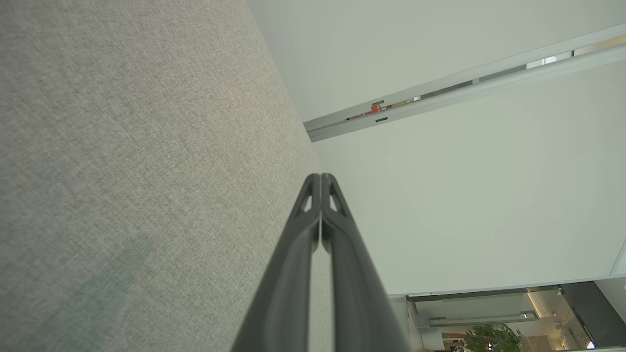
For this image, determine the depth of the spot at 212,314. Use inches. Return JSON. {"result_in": 6.4}
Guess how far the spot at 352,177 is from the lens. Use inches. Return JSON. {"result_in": 32.2}
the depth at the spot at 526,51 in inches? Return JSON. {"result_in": 21.8}
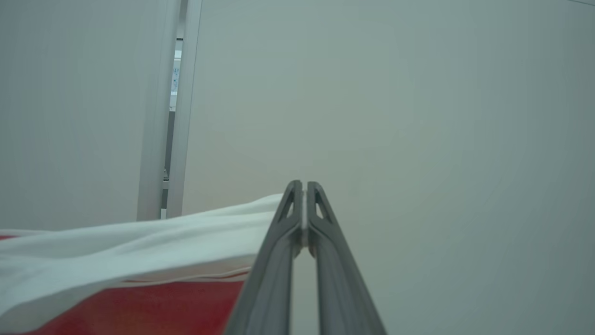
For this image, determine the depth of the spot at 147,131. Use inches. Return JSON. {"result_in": 19.5}
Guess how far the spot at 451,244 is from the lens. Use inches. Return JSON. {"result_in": 19.2}
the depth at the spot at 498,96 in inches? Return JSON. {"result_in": 17.9}
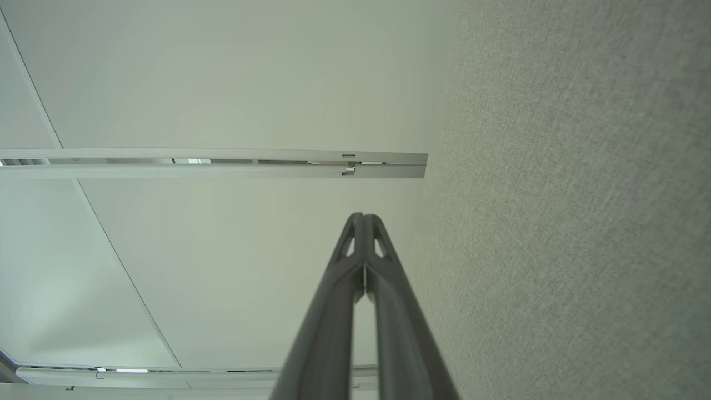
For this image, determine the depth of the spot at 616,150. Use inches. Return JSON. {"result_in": 5.1}
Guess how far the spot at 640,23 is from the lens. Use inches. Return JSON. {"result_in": 4.5}
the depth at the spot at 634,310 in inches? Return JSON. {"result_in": 4.8}
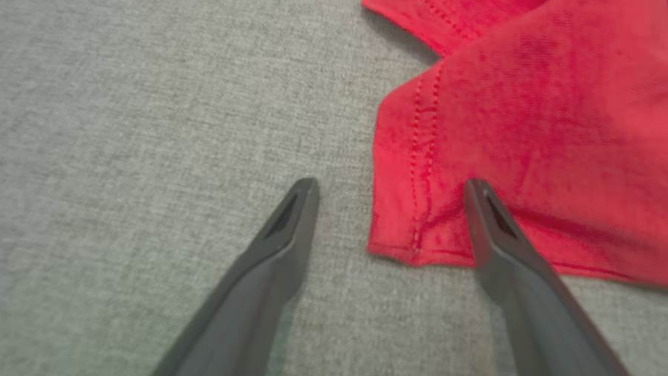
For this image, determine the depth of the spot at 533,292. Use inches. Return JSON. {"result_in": 2.6}
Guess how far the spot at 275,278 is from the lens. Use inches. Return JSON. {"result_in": 3.1}
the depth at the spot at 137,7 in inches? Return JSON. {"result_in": 5.3}
